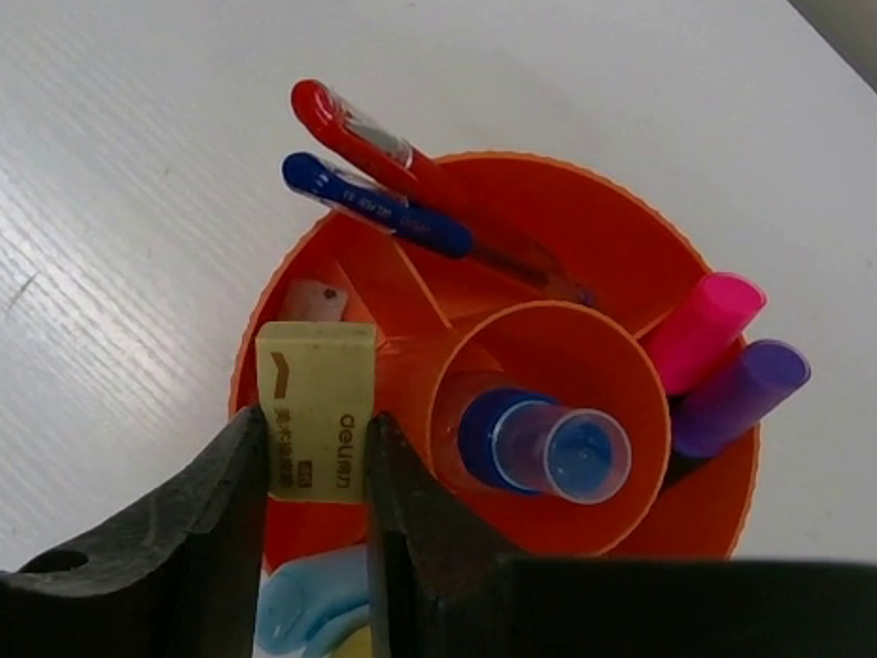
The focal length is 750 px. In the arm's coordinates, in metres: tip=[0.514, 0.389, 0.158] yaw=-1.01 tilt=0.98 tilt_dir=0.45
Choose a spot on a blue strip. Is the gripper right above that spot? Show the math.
Blue strip: pixel (312, 604)
Where the gripper would land: (316, 426)
Error right in the image ≈ 0.002 m
Error up in the image ≈ -0.039 m
Image right, in the arm's axes = (cos(yaw), sin(yaw)) = (cos(-1.01), sin(-1.01)) = (0.532, -0.847)
Image up, in the arm's axes = (-sin(yaw), cos(yaw)) = (0.847, 0.532)
Move = error right × image right + error up × image up = 0.002 × (0.532, -0.847) + (-0.039) × (0.847, 0.532) = (-0.032, -0.022) m
Target = tip + move = (0.514, 0.389) + (-0.032, -0.022) = (0.482, 0.367) m
Length of the move = √((-0.032)² + (-0.022)²) = 0.039 m
Lined up (within 0.02 m)? 0.039 ≥ 0.02, so no
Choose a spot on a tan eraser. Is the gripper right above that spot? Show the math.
Tan eraser: pixel (316, 379)
Where the gripper would land: (316, 426)
Error right in the image ≈ -0.002 m
Error up in the image ≈ 0.008 m
Image right, in the arm's axes = (cos(yaw), sin(yaw)) = (cos(-1.01), sin(-1.01)) = (0.532, -0.847)
Image up, in the arm's axes = (-sin(yaw), cos(yaw)) = (0.847, 0.532)
Move = error right × image right + error up × image up = -0.002 × (0.532, -0.847) + 0.008 × (0.847, 0.532) = (0.006, 0.006) m
Target = tip + move = (0.514, 0.389) + (0.006, 0.006) = (0.520, 0.395) m
Length of the move = √(0.006² + 0.006²) = 0.008 m
Lined up (within 0.02 m)? 0.008 < 0.02, so yes
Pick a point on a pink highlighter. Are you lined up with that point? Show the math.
Pink highlighter: pixel (702, 326)
Where the gripper would land: (316, 426)
Error right in the image ≈ 0.104 m
Error up in the image ≈ 0.025 m
Image right, in the arm's axes = (cos(yaw), sin(yaw)) = (cos(-1.01), sin(-1.01)) = (0.532, -0.847)
Image up, in the arm's axes = (-sin(yaw), cos(yaw)) = (0.847, 0.532)
Move = error right × image right + error up × image up = 0.104 × (0.532, -0.847) + 0.025 × (0.847, 0.532) = (0.077, -0.075) m
Target = tip + move = (0.514, 0.389) + (0.077, -0.075) = (0.591, 0.314) m
Length of the move = √(0.077² + (-0.075)²) = 0.107 m
Lined up (within 0.02 m)? 0.107 ≥ 0.02, so no
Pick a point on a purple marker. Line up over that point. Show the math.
Purple marker: pixel (743, 398)
Where the gripper would land: (316, 426)
Error right in the image ≈ 0.114 m
Error up in the image ≈ 0.006 m
Image right, in the arm's axes = (cos(yaw), sin(yaw)) = (cos(-1.01), sin(-1.01)) = (0.532, -0.847)
Image up, in the arm's axes = (-sin(yaw), cos(yaw)) = (0.847, 0.532)
Move = error right × image right + error up × image up = 0.114 × (0.532, -0.847) + 0.006 × (0.847, 0.532) = (0.066, -0.093) m
Target = tip + move = (0.514, 0.389) + (0.066, -0.093) = (0.580, 0.296) m
Length of the move = √(0.066² + (-0.093)²) = 0.114 m
Lined up to begin with (within 0.02 m)? 0.114 ≥ 0.02, so no
